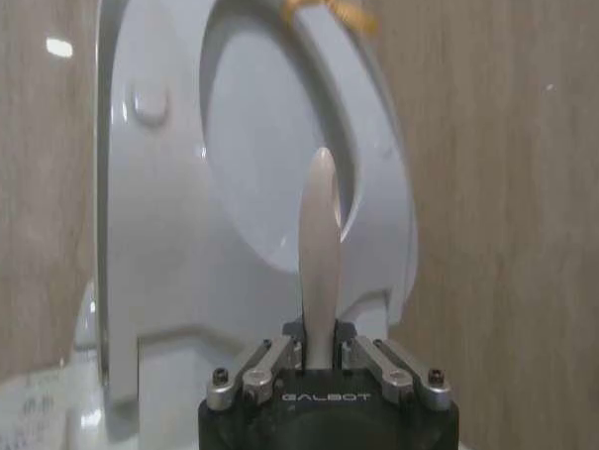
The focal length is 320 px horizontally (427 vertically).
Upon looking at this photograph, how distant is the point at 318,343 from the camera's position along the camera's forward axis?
160mm

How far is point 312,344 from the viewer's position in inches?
6.34

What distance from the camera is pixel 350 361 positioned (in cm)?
15.6

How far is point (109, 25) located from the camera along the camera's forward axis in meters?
0.304

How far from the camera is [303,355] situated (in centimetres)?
16.1

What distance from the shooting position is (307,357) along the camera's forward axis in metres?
0.163

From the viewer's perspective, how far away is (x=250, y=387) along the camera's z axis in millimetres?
116

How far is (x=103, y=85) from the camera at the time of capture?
0.285 m

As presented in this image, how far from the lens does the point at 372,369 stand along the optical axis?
0.131m
